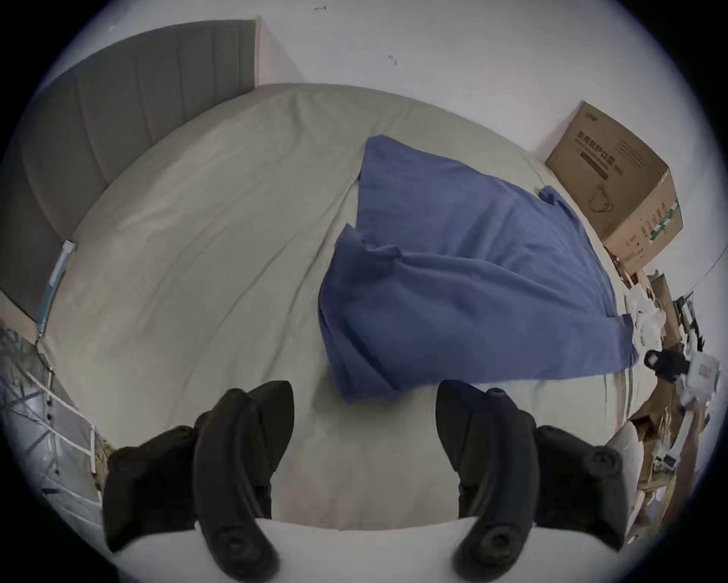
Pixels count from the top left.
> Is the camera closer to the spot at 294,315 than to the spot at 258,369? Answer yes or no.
no
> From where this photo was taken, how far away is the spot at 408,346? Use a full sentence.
Measured from the camera, the spot at 408,346 is 15.8 cm away.
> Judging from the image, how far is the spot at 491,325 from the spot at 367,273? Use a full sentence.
Taking depth into account, the spot at 491,325 and the spot at 367,273 are 12.6 cm apart.
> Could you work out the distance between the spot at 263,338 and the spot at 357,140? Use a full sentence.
The direct distance between the spot at 263,338 and the spot at 357,140 works out to 34.5 cm.
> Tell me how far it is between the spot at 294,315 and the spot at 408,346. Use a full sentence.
Going straight from the spot at 294,315 to the spot at 408,346 covers 8.9 cm.
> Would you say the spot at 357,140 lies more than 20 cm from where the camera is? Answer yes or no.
yes
